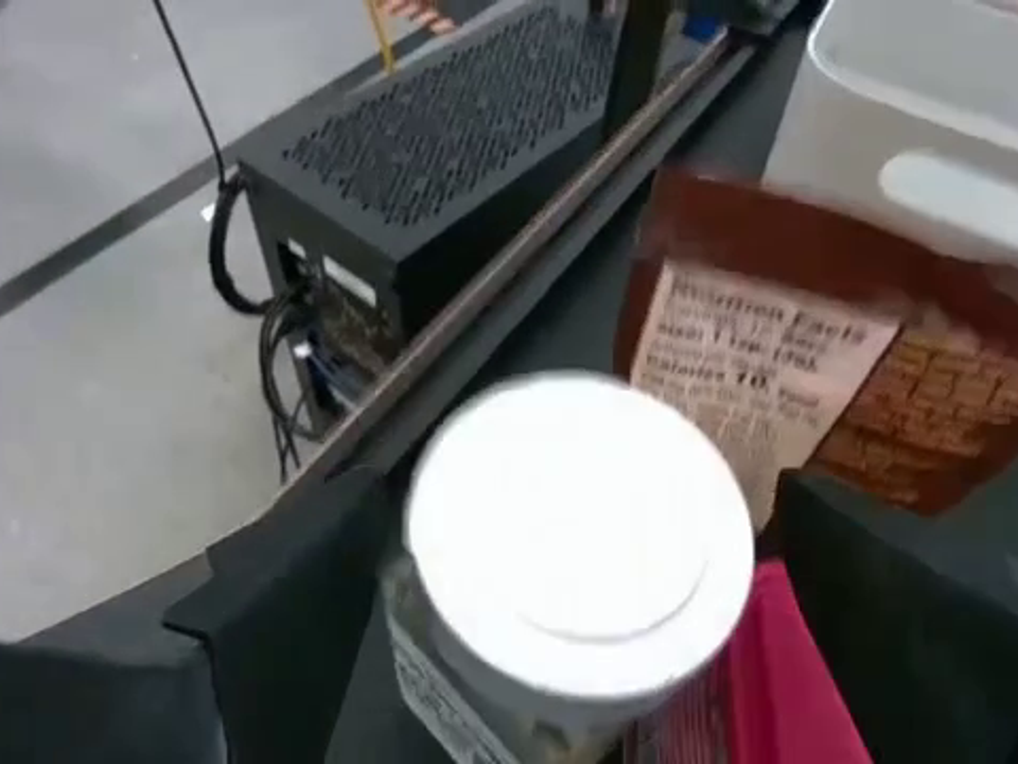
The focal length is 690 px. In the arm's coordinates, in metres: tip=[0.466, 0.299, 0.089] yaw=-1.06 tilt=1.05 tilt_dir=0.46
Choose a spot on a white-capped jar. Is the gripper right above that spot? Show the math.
White-capped jar: pixel (580, 535)
Going straight down, the gripper lands at: (580, 509)
Gap right in the picture ≈ -0.003 m
Gap up in the picture ≈ -0.013 m
Picture right, in the arm's axes = (cos(yaw), sin(yaw)) = (cos(-1.06), sin(-1.06)) = (0.489, -0.872)
Picture up, in the arm's axes = (-sin(yaw), cos(yaw)) = (0.872, 0.489)
Move = gap right * picture right + gap up * picture up = -0.003 * (0.489, -0.872) + (-0.013) * (0.872, 0.489) = (-0.013, -0.004) m
Target = tip + move = (0.466, 0.299) + (-0.013, -0.004) = (0.453, 0.295) m
Length of the move = sqrt((-0.013)^2 + (-0.004)^2) = 0.014 m
Lined up (within 0.02 m)? 0.014 < 0.02, so yes
